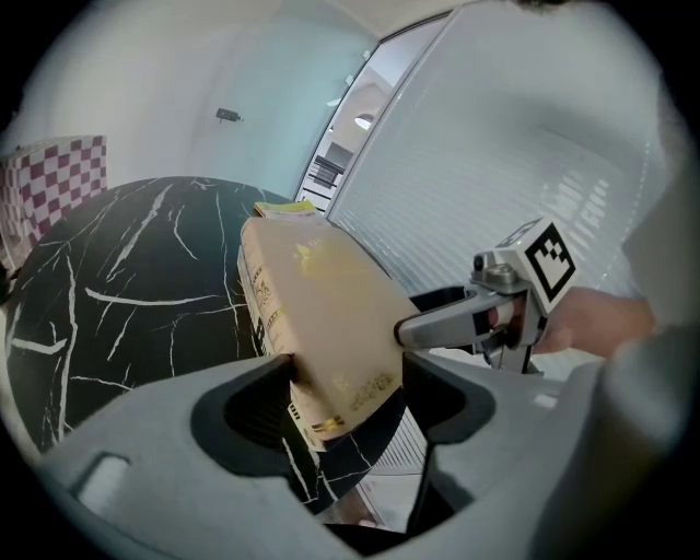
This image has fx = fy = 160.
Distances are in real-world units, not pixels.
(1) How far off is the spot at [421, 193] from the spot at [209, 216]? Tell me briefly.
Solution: Around 22.1 inches.
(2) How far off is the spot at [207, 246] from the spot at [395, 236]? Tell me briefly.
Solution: Around 19.3 inches.
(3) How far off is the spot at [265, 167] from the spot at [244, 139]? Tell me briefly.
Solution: Around 12.3 inches.
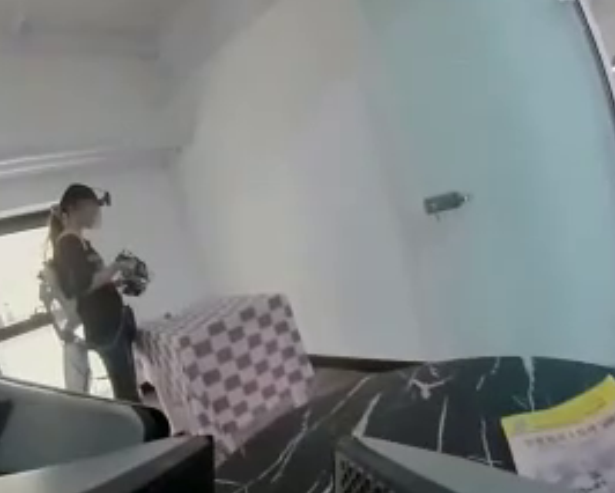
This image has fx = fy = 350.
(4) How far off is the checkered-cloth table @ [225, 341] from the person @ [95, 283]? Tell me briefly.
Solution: Around 30.2 inches.
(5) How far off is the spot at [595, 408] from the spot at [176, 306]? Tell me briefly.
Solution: Around 124.4 inches.
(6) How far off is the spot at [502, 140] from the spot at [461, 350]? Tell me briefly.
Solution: Around 42.6 inches.
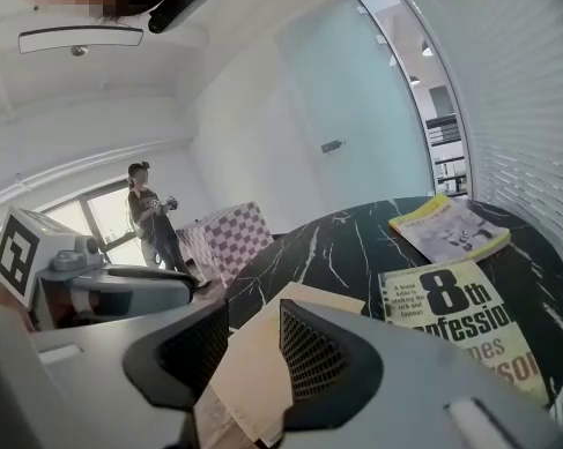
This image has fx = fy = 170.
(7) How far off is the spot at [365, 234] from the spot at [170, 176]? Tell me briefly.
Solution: Around 121.7 inches.
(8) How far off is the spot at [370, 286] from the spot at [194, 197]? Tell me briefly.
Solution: Around 124.4 inches.
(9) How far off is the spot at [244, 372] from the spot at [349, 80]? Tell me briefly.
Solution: Around 75.7 inches.
